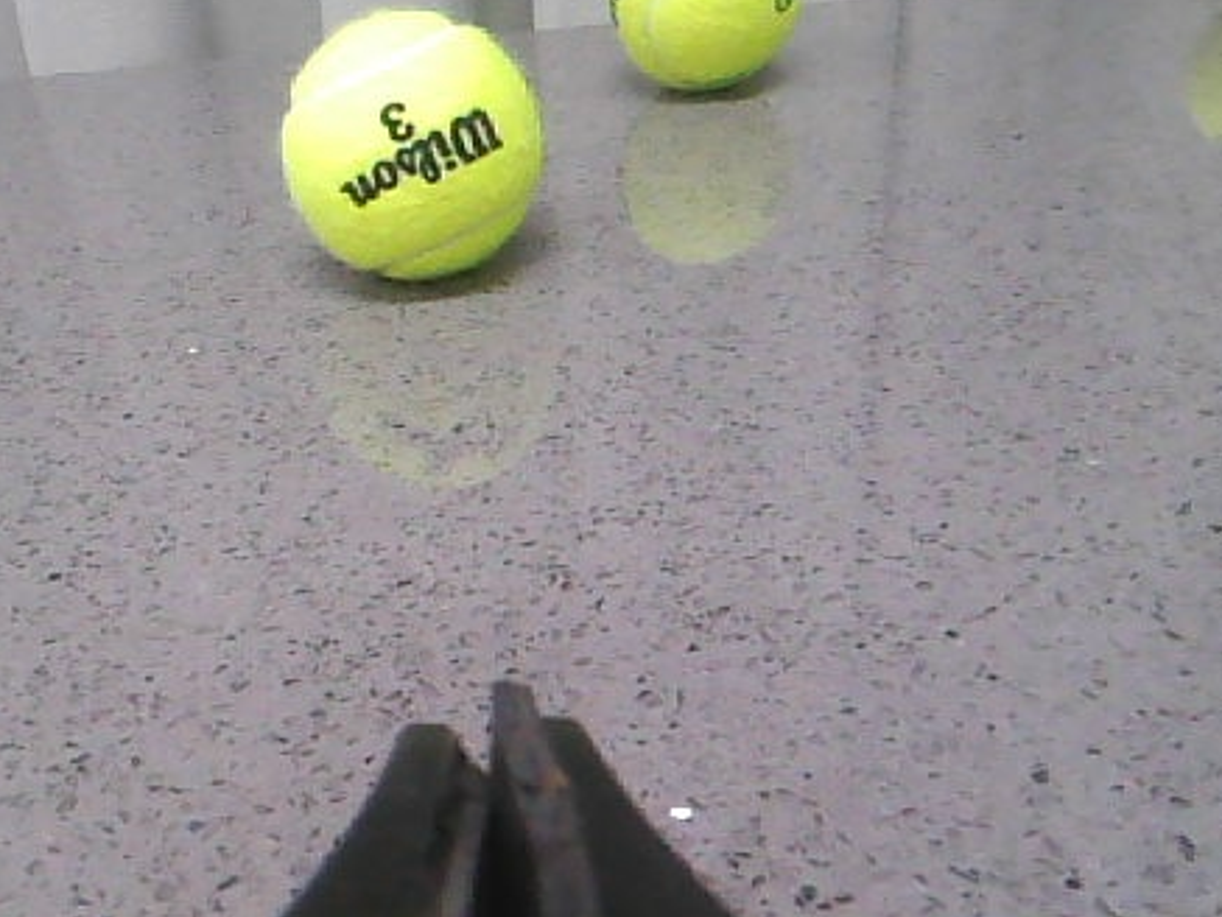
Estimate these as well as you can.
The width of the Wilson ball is 6.5 cm.
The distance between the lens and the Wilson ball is 33.1 cm.
